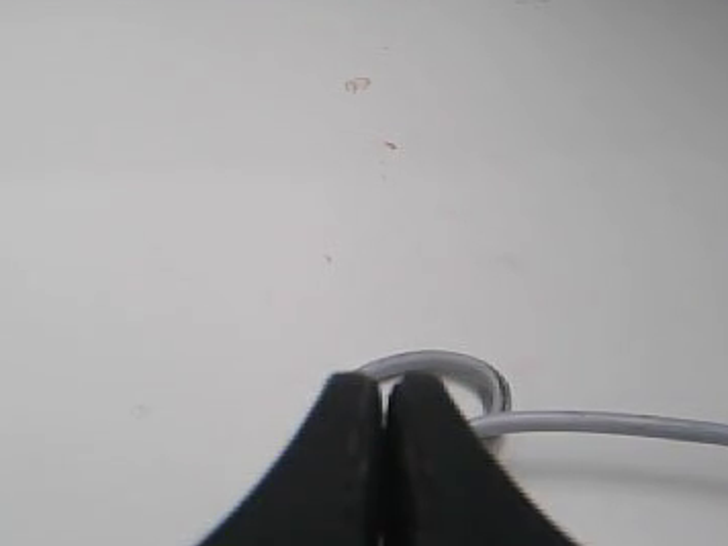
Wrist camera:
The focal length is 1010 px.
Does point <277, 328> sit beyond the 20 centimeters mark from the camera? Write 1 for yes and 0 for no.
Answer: 1
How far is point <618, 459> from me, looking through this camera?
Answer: around 35.2 centimeters
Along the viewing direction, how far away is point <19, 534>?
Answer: around 32.4 centimeters
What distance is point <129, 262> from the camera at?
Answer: around 43.3 centimeters
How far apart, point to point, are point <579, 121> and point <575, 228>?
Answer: around 10.1 centimeters
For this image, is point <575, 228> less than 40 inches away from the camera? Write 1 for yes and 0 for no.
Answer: 1
